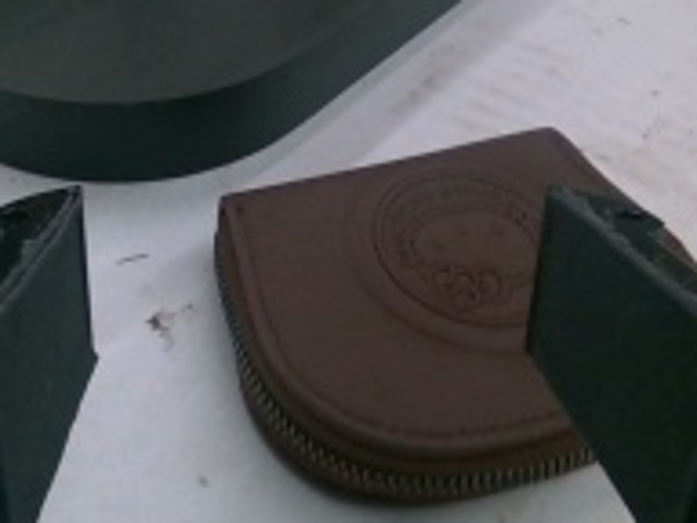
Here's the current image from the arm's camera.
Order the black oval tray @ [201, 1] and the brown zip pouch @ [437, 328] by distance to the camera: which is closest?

The brown zip pouch

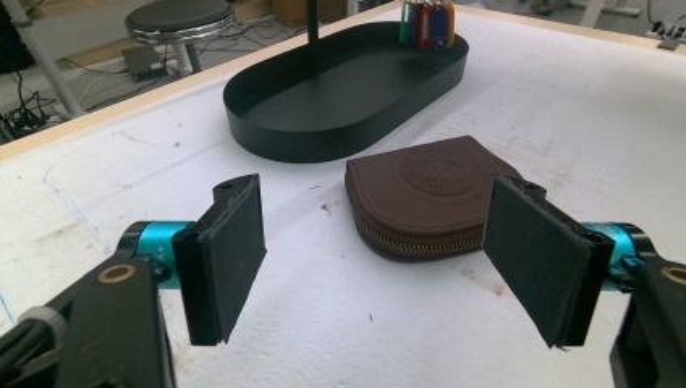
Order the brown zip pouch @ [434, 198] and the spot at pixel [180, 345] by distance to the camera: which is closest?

The spot at pixel [180, 345]

